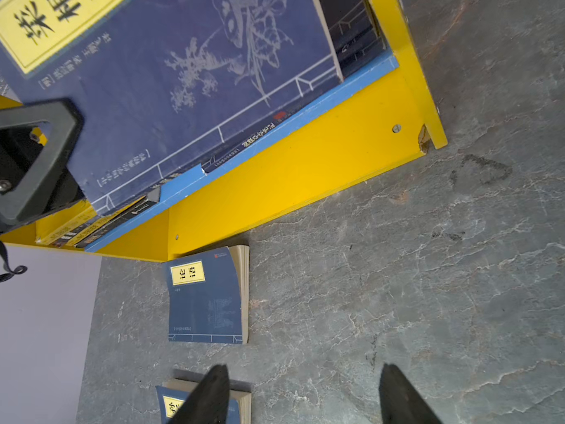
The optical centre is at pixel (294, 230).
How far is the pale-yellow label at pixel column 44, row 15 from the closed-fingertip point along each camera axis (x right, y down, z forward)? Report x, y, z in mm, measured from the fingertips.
(-132, -150, 46)
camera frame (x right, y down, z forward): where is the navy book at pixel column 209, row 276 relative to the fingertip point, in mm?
(-144, 26, 339)
